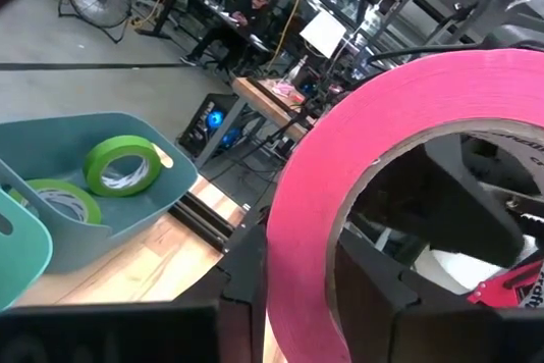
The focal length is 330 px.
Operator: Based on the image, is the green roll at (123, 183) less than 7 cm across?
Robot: no
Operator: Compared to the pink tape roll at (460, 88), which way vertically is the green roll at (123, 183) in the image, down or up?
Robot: down
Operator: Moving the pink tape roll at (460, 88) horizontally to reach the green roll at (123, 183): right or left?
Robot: left
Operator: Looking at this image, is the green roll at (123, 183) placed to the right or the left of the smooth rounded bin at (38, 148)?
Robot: right
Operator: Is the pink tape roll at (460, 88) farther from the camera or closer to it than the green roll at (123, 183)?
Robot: closer
